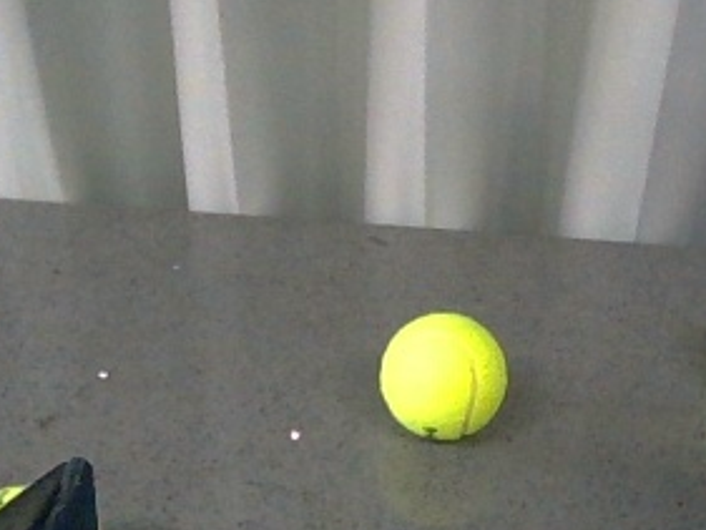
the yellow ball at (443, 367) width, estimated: 6.6 centimetres
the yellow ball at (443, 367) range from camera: 51.7 centimetres
